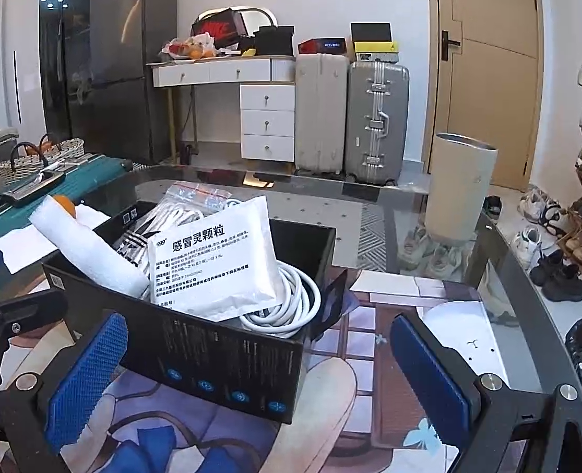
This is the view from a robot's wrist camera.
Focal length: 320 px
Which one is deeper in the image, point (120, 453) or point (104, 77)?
Point (104, 77) is further.
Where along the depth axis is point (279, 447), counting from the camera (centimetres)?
The camera is 15cm from point (279, 447).
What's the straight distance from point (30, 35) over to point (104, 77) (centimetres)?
They're about 134cm apart.
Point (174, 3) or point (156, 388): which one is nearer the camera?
Point (156, 388) is closer.
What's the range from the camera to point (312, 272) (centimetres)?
Somewhere near 24cm.
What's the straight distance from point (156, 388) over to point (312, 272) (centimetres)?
Roughly 14cm.
